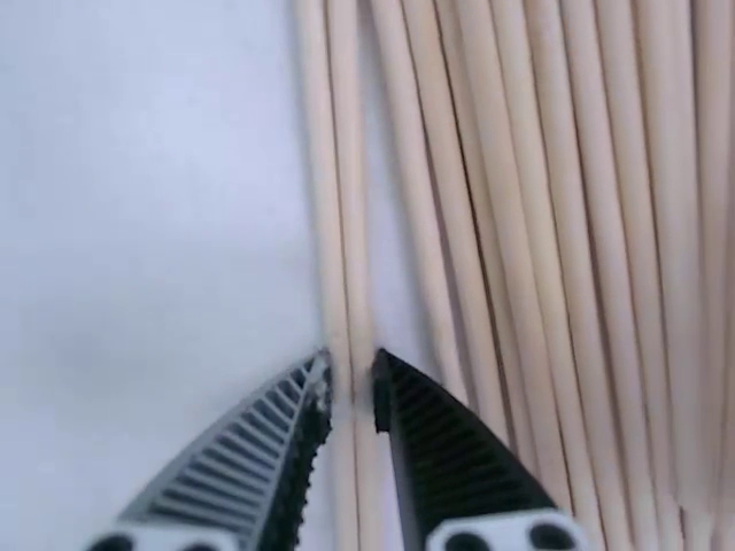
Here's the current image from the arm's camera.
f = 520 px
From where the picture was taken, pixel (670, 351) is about 124 millimetres away.
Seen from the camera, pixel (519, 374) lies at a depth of 130 millimetres.
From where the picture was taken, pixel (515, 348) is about 128 millimetres away.
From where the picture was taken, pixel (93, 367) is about 133 millimetres away.
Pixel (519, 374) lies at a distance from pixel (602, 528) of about 53 millimetres.
